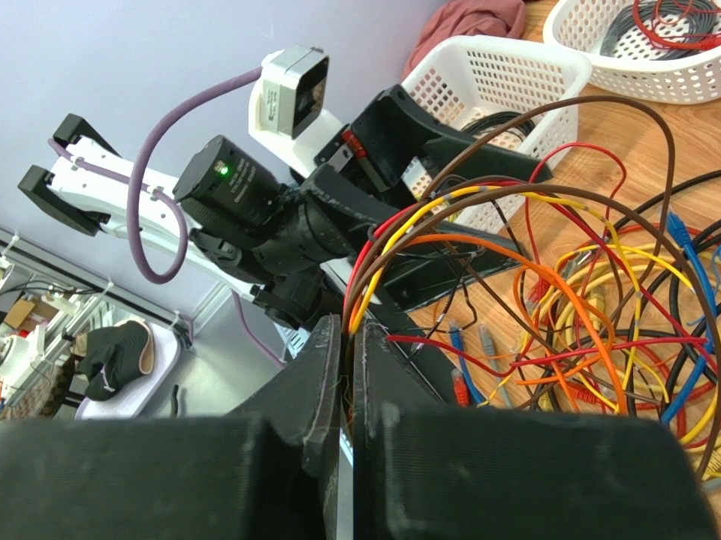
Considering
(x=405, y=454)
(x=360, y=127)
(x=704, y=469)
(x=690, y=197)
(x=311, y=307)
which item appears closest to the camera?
(x=405, y=454)

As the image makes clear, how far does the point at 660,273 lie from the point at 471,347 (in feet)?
0.66

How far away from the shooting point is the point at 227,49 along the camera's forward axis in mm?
730

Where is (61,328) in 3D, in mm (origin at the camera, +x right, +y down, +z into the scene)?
(-785, 155, 1243)

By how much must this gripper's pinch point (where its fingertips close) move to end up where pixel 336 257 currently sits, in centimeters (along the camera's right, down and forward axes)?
(-1.2, -2.5, 19.3)

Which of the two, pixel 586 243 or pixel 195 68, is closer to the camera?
pixel 586 243

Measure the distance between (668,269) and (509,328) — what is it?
0.525 ft

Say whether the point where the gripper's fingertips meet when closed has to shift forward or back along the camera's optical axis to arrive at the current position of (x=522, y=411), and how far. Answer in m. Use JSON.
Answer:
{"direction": "back", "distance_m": 0.115}

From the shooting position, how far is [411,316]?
2.036ft

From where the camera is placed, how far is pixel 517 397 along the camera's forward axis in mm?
491

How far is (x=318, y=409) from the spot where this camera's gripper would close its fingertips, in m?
0.07

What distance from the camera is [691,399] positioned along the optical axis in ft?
1.31

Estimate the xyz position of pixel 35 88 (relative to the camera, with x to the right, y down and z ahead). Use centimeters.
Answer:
(-44.6, -24.9, 64.5)

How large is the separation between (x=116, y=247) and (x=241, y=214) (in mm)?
568

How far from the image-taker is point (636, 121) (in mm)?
557

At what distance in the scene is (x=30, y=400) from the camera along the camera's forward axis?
1432 mm

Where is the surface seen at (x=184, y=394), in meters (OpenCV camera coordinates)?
(-0.307, 0.217, 0.834)

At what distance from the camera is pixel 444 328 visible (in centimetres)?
58.3

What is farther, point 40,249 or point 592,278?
point 40,249

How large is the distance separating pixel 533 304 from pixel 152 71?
0.62m

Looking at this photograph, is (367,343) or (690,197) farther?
(690,197)

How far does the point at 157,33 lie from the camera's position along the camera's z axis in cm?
67.8

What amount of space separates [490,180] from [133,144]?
613 millimetres

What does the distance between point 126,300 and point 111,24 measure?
44.2cm

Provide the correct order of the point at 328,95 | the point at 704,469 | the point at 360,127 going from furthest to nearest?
the point at 328,95 > the point at 704,469 > the point at 360,127

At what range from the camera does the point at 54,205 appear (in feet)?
1.56

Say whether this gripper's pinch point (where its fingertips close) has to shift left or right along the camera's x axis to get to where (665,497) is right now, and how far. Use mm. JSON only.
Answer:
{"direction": "right", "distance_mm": 24}
